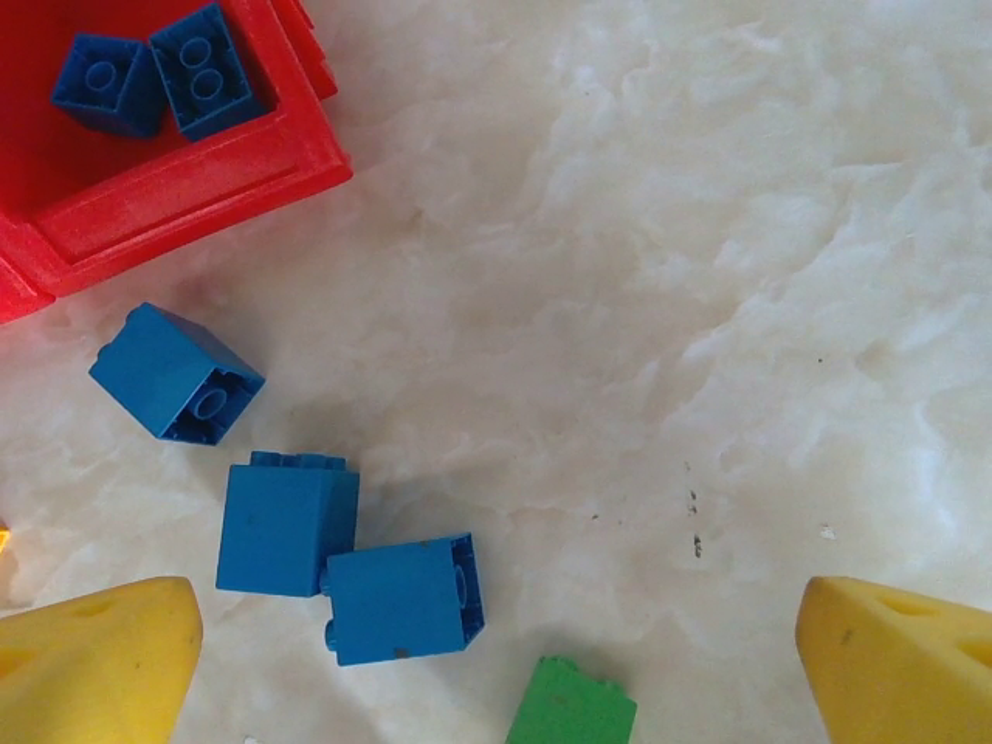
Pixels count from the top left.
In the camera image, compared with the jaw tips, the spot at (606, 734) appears lower.
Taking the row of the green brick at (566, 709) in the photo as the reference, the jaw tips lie above it.
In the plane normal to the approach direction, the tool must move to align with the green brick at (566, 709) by 0.8 in to the right and 3.5 in down.
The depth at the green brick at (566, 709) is 6.9 in.
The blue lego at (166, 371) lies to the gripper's left.
